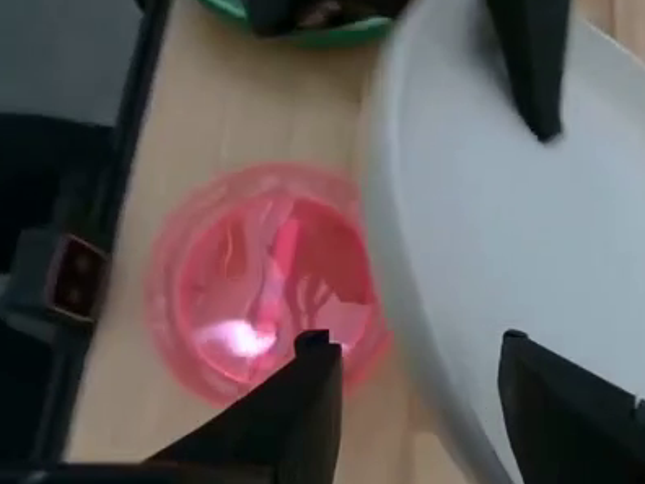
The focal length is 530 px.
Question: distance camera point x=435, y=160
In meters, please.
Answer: 0.135 meters

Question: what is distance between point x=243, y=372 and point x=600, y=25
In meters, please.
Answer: 0.341 meters

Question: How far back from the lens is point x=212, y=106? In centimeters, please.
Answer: 37.8 centimeters

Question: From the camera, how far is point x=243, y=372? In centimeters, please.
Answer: 31.8 centimeters

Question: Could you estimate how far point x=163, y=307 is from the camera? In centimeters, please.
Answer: 33.8 centimeters

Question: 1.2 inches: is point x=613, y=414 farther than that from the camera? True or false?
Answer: True

